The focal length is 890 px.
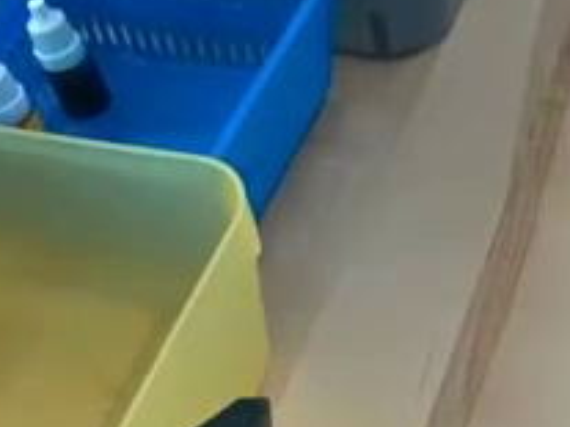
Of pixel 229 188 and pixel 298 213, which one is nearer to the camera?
pixel 229 188

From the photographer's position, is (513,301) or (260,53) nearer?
(513,301)

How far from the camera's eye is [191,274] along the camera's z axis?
0.281m

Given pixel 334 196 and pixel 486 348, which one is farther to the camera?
pixel 334 196

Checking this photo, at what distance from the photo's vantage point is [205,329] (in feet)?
0.723

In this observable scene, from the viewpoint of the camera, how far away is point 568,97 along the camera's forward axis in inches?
12.53

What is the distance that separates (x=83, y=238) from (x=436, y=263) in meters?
0.111

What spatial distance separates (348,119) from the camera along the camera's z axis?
33.5 centimetres

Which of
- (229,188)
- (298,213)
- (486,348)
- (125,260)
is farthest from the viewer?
(298,213)

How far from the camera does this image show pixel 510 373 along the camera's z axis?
0.251m

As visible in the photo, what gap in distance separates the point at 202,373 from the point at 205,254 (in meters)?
0.051

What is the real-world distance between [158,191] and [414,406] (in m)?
0.094

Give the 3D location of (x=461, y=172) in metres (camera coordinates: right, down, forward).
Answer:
(0.061, -0.014, 0.306)

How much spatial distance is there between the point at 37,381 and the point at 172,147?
4.10 inches

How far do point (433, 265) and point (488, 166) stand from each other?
4.6cm

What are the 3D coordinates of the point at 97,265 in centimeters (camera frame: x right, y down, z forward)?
(-6.0, 1.8, 29.6)

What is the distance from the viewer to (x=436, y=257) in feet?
0.933

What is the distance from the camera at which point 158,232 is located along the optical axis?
268 mm

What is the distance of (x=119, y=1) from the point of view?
0.363 m

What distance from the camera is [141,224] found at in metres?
0.267

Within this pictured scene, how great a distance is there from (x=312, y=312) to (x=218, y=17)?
4.99 inches

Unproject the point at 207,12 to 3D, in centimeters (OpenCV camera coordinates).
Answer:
(-2.8, -7.5, 34.6)

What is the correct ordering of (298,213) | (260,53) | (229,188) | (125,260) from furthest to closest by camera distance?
(260,53), (298,213), (125,260), (229,188)
